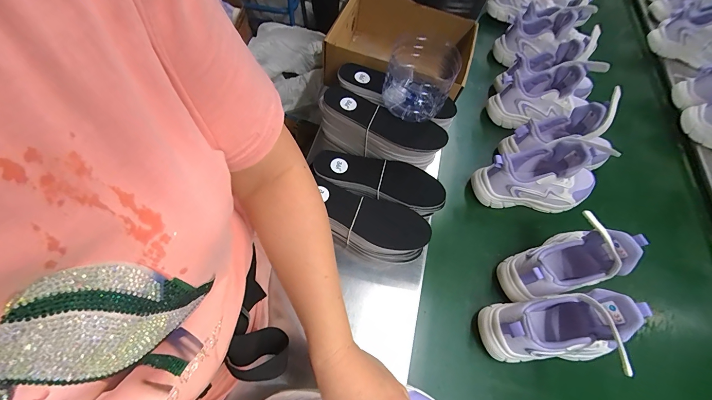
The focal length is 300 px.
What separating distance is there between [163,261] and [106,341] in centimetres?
4.5

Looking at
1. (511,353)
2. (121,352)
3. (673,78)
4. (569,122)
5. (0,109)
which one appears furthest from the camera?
(673,78)

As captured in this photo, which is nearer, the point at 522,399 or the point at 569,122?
the point at 522,399

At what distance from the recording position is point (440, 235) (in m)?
0.545

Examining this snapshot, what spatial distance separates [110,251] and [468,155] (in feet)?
1.960

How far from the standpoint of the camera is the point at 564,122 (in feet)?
1.891

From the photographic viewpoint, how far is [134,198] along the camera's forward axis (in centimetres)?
14.4

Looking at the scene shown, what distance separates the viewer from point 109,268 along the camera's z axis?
145 millimetres

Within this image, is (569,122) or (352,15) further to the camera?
(352,15)

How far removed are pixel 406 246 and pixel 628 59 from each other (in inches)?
35.21

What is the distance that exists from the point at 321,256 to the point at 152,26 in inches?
8.06

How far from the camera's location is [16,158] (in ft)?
0.360

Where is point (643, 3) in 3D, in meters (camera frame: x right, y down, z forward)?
(0.906, -0.618, 0.946)

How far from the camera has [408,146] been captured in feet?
1.524

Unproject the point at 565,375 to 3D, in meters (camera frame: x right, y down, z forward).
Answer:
(0.309, 0.258, 0.443)

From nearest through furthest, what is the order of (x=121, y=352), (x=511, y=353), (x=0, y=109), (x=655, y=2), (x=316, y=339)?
(x=0, y=109) → (x=121, y=352) → (x=316, y=339) → (x=511, y=353) → (x=655, y=2)

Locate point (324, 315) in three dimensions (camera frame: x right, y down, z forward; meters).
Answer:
(-0.028, 0.103, 0.268)

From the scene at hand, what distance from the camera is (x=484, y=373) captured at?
43.2 centimetres

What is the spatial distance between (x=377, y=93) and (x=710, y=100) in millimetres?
748

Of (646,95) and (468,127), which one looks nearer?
(468,127)

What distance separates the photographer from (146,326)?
0.533ft

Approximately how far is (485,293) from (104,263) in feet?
1.614

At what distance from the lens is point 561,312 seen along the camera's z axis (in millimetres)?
439
